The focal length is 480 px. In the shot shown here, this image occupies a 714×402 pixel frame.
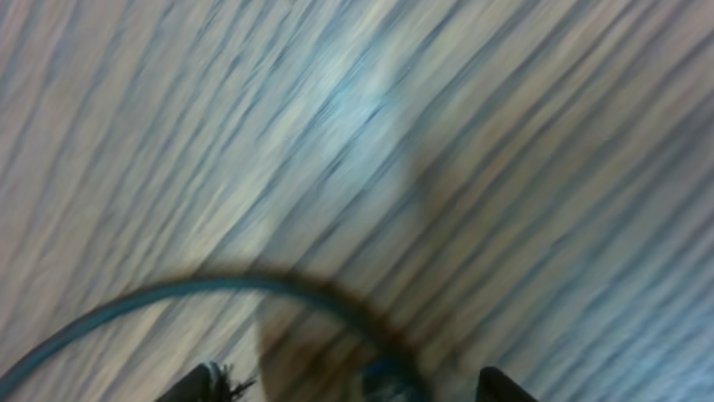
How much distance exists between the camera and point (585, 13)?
3.82 inches

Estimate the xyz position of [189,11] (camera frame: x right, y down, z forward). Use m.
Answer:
(-0.039, -0.044, 0.112)

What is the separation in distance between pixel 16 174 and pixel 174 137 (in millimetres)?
47

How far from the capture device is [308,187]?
111 millimetres

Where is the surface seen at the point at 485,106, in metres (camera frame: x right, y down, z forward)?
(0.027, -0.020, 0.102)

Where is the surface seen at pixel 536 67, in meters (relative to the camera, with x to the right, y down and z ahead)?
(0.037, -0.028, 0.100)

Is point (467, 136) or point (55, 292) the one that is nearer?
point (467, 136)

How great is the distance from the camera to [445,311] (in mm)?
108

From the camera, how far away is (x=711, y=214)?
0.096 meters

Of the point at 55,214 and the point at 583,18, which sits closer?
the point at 583,18

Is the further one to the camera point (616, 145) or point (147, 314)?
point (147, 314)

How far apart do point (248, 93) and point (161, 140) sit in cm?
2.5

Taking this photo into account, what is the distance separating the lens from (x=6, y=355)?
0.131 m

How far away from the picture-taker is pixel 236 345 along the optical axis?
0.118 metres

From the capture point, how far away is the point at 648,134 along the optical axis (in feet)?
0.318

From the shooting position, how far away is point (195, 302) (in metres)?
0.119

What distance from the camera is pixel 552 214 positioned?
102 mm

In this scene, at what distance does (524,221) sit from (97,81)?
106 mm

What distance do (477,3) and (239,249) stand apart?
77 mm

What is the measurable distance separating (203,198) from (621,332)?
0.327 ft

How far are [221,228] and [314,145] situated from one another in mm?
31
